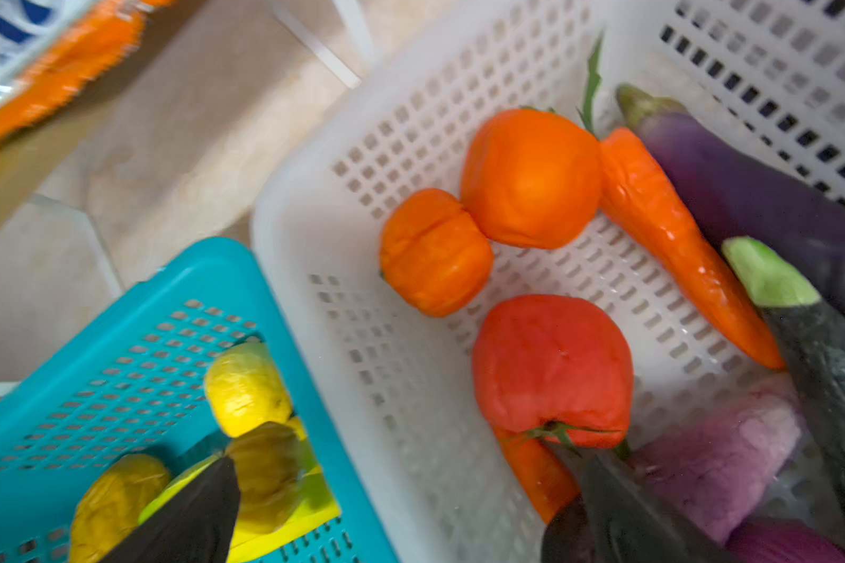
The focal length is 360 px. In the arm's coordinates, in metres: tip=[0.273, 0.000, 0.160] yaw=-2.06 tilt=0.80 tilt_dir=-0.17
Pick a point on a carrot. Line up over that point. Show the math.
Carrot: pixel (550, 487)
Going straight down, the gripper lands at: (467, 425)
Gap right in the image ≈ 0.039 m
Gap up in the image ≈ -0.028 m
Image right, in the arm's axes = (cos(yaw), sin(yaw)) = (cos(-2.06), sin(-2.06)) = (-0.470, -0.883)
Image up, in the arm's axes = (-sin(yaw), cos(yaw)) = (0.883, -0.470)
Move = gap right × image right + gap up × image up = 0.039 × (-0.470, -0.883) + (-0.028) × (0.883, -0.470) = (-0.043, -0.021) m
Goal = tip + move = (0.273, 0.000) + (-0.043, -0.021) = (0.230, -0.021) m
Distance to move = √((-0.043)² + (-0.021)²) = 0.048 m
Already lined up (within 0.02 m)? 0.048 ≥ 0.02, so no
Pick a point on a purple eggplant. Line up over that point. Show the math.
Purple eggplant: pixel (740, 198)
Going straight down, the gripper lands at: (467, 425)
Gap right in the image ≈ 0.138 m
Gap up in the image ≈ 0.101 m
Image right, in the arm's axes = (cos(yaw), sin(yaw)) = (cos(-2.06), sin(-2.06)) = (-0.470, -0.883)
Image up, in the arm's axes = (-sin(yaw), cos(yaw)) = (0.883, -0.470)
Move = gap right × image right + gap up × image up = 0.138 × (-0.470, -0.883) + 0.101 × (0.883, -0.470) = (0.024, -0.169) m
Goal = tip + move = (0.273, 0.000) + (0.024, -0.169) = (0.297, -0.169) m
Distance to move = √(0.024² + (-0.169)²) = 0.171 m
Already lined up (within 0.02 m)? 0.171 ≥ 0.02, so no
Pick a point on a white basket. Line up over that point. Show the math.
White basket: pixel (793, 56)
Going straight down, the gripper lands at: (467, 425)
Gap right in the image ≈ 0.159 m
Gap up in the image ≈ 0.151 m
Image right, in the arm's axes = (cos(yaw), sin(yaw)) = (cos(-2.06), sin(-2.06)) = (-0.470, -0.883)
Image up, in the arm's axes = (-sin(yaw), cos(yaw)) = (0.883, -0.470)
Move = gap right × image right + gap up × image up = 0.159 × (-0.470, -0.883) + 0.151 × (0.883, -0.470) = (0.059, -0.211) m
Goal = tip + move = (0.273, 0.000) + (0.059, -0.211) = (0.332, -0.211) m
Distance to move = √(0.059² + (-0.211)²) = 0.219 m
Already lined up (within 0.02 m)? 0.219 ≥ 0.02, so no
